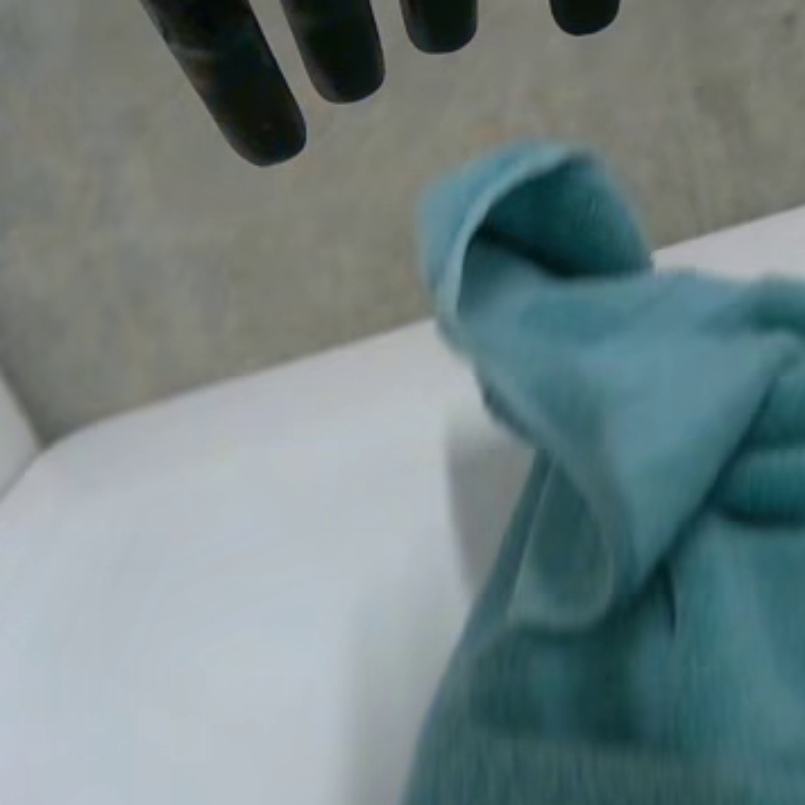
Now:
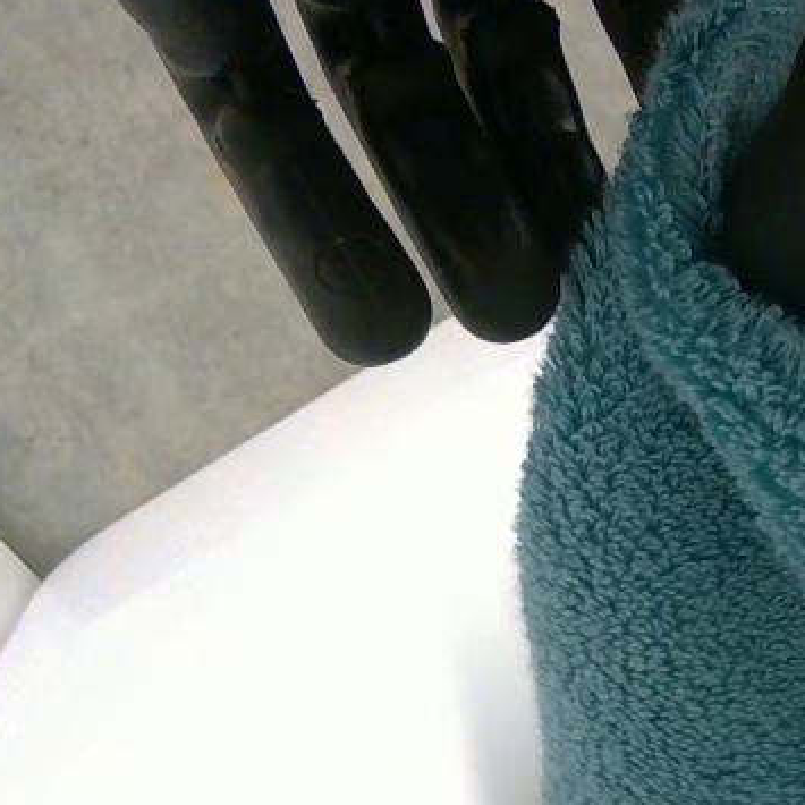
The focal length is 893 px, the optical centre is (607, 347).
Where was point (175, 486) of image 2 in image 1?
[176, 397]
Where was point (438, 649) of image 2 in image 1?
[349, 597]
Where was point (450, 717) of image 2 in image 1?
[341, 651]
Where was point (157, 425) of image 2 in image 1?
[174, 341]
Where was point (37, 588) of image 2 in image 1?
[39, 454]
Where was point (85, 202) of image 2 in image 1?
[161, 142]
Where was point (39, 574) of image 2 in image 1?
[45, 443]
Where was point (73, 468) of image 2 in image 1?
[94, 360]
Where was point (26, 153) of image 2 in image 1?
[122, 89]
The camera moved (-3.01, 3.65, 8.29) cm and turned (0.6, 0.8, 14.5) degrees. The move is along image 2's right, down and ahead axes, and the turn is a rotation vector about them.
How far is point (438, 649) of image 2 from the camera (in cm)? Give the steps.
Same point in image 1: (349, 597)
Lens distortion: small
Without the rotation = (349, 597) rotated by (-0.6, -0.8, -14.5) degrees = (407, 667)
Disparity in x = 407 - 438 = -31 px
Pixels from centre = 407 - 607 = -200 px
Depth = (focal length × move right - pixels from centre × move ahead) / disparity = (893 × (-3.01) - (-200) × 8.29) / (-31) = (-2687.93 - (-1658)) / (-31) = -1029.93 / (-31) = 33.2 cm
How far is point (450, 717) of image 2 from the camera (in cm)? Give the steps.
Same point in image 1: (341, 651)
Lens distortion: small
Without the rotation = (341, 651) rotated by (-0.6, -0.8, -14.5) degrees = (413, 722)
Disparity in x = 413 - 450 = -37 px
Pixels from centre = 413 - 607 = -194 px
Depth = (focal length × move right - pixels from centre × move ahead) / disparity = (893 × (-3.01) - (-194) × 8.29) / (-37) = (-2687.93 - (-1608.26)) / (-37) = -1079.67 / (-37) = 29.2 cm
